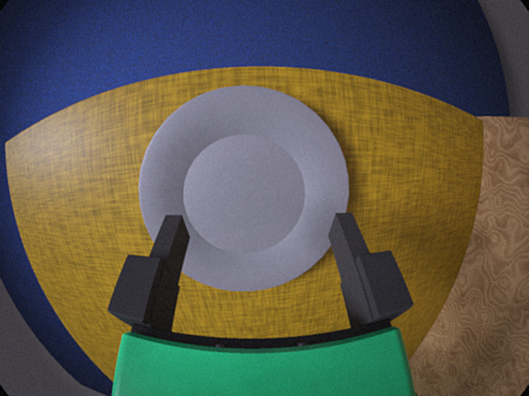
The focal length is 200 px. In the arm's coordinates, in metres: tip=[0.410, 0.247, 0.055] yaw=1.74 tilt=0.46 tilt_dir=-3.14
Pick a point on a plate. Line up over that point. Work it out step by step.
Plate: pixel (245, 186)
Spot straight below the gripper: (251, 196)
Error right in the picture ≈ -0.006 m
Error up in the picture ≈ 0.012 m
Picture right, in the arm's axes = (cos(yaw), sin(yaw)) = (cos(1.74), sin(1.74)) = (-0.168, 0.986)
Picture up, in the arm's axes = (-sin(yaw), cos(yaw)) = (-0.986, -0.168)
Move = error right · picture right + error up · picture up = -0.006 · (-0.168, 0.986) + 0.012 · (-0.986, -0.168) = (-0.011, -0.008) m
New position = tip + move = (0.410, 0.247) + (-0.011, -0.008) = (0.399, 0.239) m
Length of the move = √((-0.011)² + (-0.008)²) = 0.014 m
Lined up already (within 0.02 m)? 0.014 < 0.02, so yes
